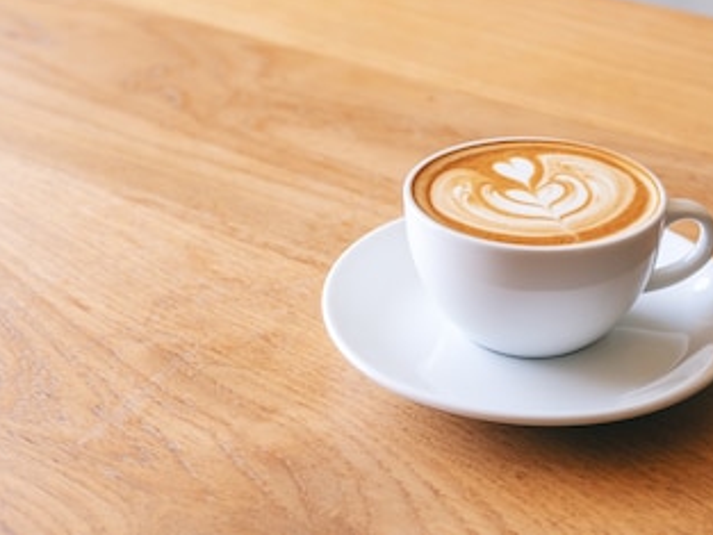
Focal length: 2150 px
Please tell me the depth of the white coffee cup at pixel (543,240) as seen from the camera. 77.7 centimetres
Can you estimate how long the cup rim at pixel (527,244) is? 9.7 centimetres
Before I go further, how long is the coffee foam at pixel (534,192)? 9.2 centimetres
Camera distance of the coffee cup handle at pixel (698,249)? 82.7 centimetres
